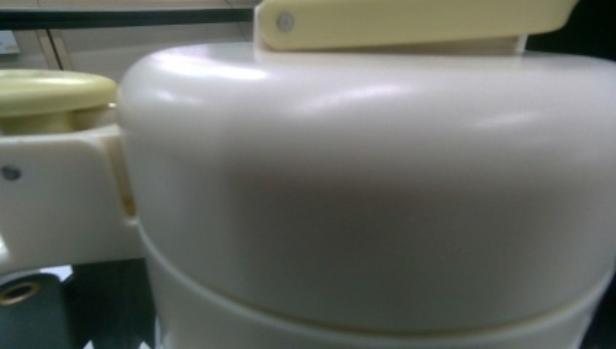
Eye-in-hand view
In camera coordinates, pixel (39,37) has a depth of 40.5 inches.
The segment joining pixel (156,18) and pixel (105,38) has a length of 8.0 inches.
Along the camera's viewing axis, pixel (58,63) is 42.8 inches out.
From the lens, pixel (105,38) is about 45.0 inches away.
